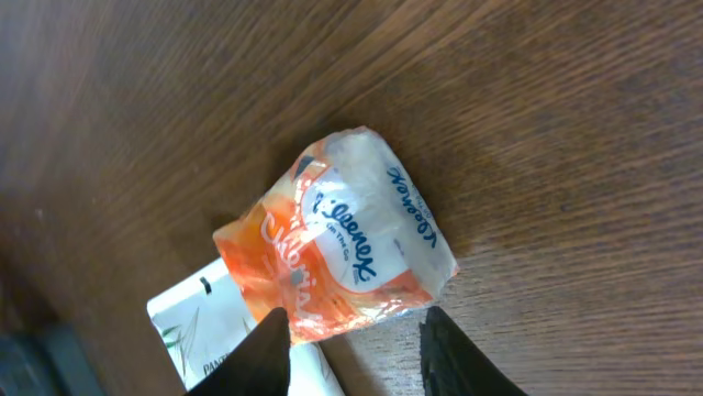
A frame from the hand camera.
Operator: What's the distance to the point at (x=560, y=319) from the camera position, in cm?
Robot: Approx. 10 centimeters.
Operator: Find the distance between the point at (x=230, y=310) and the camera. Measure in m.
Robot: Approx. 0.15 meters.
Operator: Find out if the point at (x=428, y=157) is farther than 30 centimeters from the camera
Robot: No.
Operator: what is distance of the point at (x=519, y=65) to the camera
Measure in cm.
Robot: Approx. 9 centimeters.
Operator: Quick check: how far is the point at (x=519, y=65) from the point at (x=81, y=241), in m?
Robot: Approx. 0.36 meters.
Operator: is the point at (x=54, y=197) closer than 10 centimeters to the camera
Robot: No.
